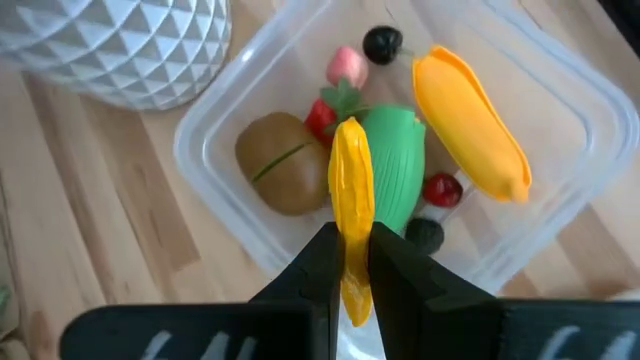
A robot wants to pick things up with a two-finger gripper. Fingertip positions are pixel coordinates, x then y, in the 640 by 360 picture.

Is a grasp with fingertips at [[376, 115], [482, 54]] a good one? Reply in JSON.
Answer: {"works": true}

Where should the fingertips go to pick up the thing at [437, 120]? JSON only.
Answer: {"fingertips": [[421, 162], [506, 107]]}

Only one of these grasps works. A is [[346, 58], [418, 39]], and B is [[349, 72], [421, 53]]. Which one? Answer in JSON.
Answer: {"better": "A", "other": "blocked"}

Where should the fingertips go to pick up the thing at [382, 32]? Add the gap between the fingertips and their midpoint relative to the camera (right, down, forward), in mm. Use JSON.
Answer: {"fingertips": [[369, 85], [395, 20]], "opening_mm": 48, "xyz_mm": [39, -87, 220]}

